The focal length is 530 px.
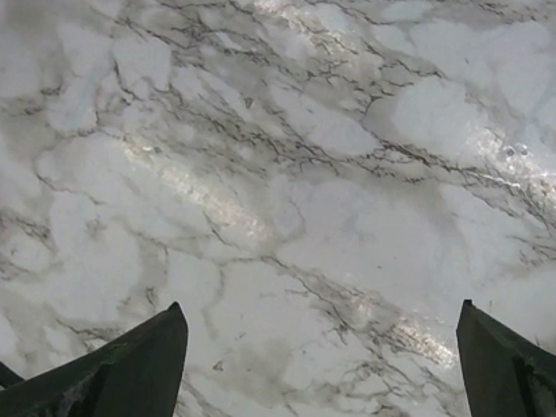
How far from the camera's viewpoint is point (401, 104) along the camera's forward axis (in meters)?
0.32

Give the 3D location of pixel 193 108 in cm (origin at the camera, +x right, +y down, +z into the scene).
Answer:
(-5.3, -6.4, 35.6)

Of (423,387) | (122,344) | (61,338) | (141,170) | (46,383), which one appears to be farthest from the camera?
(61,338)

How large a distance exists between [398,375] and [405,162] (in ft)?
0.47

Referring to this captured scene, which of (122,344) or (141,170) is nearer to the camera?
(122,344)

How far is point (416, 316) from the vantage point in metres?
0.34

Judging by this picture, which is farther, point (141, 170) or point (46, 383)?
point (141, 170)

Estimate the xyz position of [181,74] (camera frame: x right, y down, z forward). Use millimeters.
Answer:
(-60, -85, 355)

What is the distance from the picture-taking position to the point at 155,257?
0.38 metres

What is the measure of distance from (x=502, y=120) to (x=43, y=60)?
0.30 metres

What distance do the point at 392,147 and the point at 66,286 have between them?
25.4 cm

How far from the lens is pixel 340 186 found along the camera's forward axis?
0.34 metres

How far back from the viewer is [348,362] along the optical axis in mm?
352

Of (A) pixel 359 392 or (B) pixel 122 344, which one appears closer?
(B) pixel 122 344

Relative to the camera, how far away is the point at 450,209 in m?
0.32

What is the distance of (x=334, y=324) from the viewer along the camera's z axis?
0.35 metres

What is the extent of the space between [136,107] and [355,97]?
5.70 inches

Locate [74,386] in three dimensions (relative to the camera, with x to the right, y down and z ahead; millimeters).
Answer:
(-35, 31, 93)

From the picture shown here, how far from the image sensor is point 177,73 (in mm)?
356

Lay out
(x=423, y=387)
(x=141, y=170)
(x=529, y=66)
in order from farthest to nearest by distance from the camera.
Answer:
(x=141, y=170) → (x=423, y=387) → (x=529, y=66)

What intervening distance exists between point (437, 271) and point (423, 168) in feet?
0.22

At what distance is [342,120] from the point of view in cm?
33.2

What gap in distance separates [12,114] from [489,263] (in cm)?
33.6
